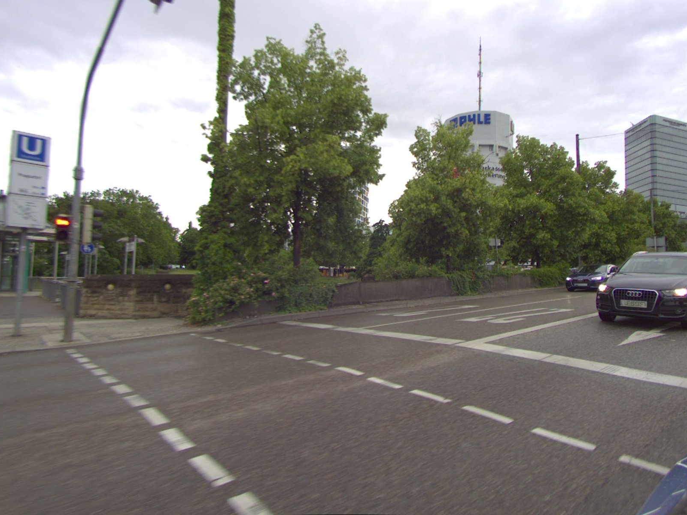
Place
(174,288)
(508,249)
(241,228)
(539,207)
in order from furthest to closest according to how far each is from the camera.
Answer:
(539,207) > (508,249) > (174,288) > (241,228)

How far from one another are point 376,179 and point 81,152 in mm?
8305

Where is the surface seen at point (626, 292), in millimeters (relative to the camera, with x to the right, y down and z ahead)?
(6035, 722, 9026)

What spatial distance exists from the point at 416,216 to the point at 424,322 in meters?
8.26

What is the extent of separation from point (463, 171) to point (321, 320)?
1246 centimetres

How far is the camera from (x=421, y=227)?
67.5 ft

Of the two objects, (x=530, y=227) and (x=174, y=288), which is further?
(x=530, y=227)

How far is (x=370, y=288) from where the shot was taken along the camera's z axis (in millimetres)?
15610

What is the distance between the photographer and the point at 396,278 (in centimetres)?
1655

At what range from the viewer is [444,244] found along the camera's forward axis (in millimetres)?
20006

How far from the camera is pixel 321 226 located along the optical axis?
16.6 meters

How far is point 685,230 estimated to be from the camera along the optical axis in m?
53.5

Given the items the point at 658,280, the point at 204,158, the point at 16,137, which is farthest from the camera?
the point at 204,158

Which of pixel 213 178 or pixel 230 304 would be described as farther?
pixel 213 178

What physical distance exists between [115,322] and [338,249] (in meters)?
8.15

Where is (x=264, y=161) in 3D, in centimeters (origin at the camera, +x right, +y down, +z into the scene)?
(-239, -281, 1294)

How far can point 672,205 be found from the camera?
55.0 m

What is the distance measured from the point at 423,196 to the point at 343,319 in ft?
27.5

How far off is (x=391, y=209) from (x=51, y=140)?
15.6 meters

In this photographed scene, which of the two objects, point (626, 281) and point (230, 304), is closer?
point (626, 281)

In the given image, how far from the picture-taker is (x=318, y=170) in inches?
476

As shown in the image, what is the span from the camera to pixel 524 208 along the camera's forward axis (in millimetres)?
26301

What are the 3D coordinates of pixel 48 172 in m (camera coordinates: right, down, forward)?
(-7.25, -2.02, 10.55)
